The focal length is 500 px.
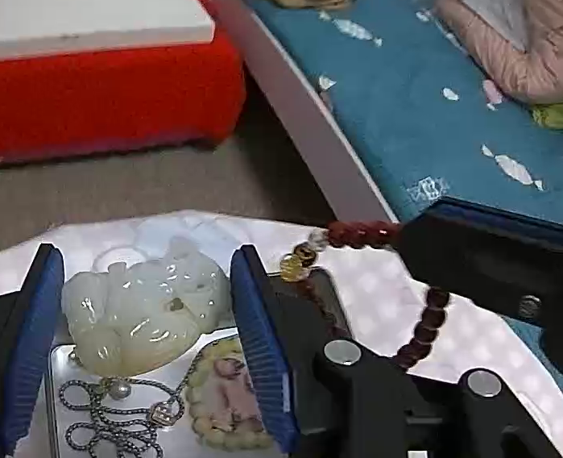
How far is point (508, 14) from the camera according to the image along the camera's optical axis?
1143 millimetres

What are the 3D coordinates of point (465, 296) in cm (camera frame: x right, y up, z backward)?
(4.5, -1.7, -11.3)

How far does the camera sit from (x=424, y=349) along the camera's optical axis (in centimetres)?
14.3

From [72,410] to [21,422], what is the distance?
0.605ft

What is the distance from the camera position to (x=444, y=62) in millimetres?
1180

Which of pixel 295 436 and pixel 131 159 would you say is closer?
pixel 295 436

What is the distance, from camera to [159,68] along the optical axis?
1.014 m

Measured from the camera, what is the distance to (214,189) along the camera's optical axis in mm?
1276

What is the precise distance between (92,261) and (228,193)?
3.268ft

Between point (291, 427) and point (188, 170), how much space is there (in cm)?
124.6

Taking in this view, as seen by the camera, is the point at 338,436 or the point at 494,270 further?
the point at 494,270

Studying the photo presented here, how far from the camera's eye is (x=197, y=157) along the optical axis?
1.318 metres

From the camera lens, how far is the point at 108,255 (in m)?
0.300

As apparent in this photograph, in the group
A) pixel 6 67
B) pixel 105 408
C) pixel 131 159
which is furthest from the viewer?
pixel 131 159

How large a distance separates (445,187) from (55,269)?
862mm

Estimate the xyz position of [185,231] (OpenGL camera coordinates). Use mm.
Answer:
(-64, -2, -328)

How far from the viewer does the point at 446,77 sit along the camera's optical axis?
3.733 feet

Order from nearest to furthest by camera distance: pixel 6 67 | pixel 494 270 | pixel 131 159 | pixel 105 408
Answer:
pixel 494 270, pixel 105 408, pixel 6 67, pixel 131 159

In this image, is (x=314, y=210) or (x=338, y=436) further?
(x=314, y=210)

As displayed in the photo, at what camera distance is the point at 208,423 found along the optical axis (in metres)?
0.258

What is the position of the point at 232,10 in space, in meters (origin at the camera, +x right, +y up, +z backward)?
(-0.111, 0.560, -1.187)

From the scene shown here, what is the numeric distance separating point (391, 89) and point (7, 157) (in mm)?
890

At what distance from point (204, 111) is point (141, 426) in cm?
103.4
